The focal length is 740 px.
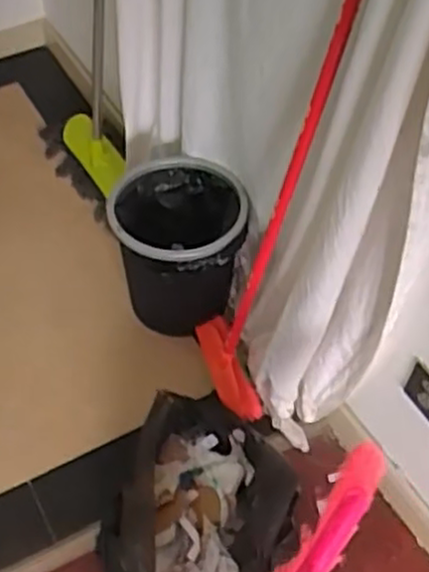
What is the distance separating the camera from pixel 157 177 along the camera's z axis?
150.0 cm

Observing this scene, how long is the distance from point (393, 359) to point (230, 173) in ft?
1.60

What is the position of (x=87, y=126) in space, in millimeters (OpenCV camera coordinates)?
(-324, -403, 1887)

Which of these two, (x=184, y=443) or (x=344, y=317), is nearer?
(x=344, y=317)

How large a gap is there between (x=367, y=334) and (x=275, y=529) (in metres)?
0.35

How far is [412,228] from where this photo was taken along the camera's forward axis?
0.93 metres

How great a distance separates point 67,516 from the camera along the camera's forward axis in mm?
1342

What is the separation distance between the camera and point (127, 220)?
1.50 meters

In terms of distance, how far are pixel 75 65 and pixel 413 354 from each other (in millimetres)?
1430

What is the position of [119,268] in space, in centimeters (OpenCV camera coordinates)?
(-21.6, -3.8, 166.3)

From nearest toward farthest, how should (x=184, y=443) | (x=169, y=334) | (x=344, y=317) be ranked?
(x=344, y=317), (x=184, y=443), (x=169, y=334)

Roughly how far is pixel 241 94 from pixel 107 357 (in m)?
0.64

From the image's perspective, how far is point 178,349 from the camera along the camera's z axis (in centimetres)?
160.6

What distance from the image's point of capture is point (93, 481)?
1.37m

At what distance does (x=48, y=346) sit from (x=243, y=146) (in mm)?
623

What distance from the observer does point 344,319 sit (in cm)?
118.9

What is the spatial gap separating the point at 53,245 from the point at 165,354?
376 millimetres

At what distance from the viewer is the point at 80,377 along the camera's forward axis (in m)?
1.60

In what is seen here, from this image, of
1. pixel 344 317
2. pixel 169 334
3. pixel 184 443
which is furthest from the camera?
pixel 169 334

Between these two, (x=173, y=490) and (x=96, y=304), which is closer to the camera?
(x=173, y=490)

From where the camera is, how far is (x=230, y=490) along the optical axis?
4.216 ft

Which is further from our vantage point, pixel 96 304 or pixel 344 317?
pixel 96 304

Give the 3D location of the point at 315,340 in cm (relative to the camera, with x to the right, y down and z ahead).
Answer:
(16.5, 9.1, 124.2)
